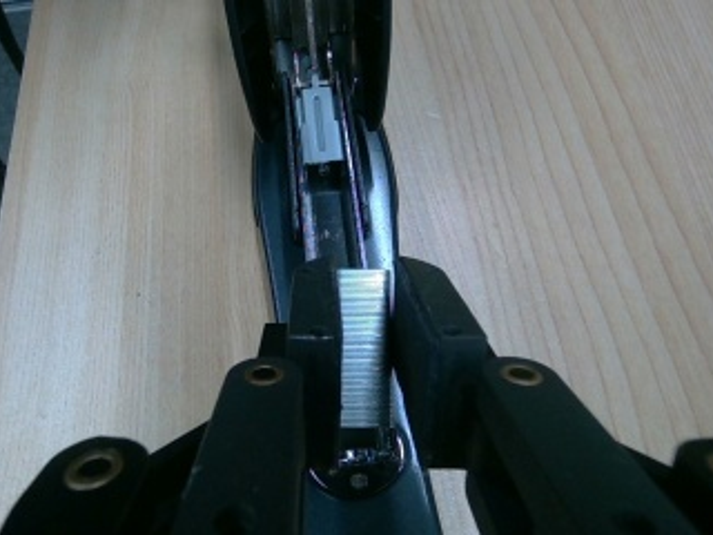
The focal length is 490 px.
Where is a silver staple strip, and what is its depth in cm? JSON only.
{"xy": [362, 284], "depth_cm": 10.0}
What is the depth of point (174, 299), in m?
0.177
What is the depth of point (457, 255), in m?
0.179
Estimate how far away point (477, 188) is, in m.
0.190
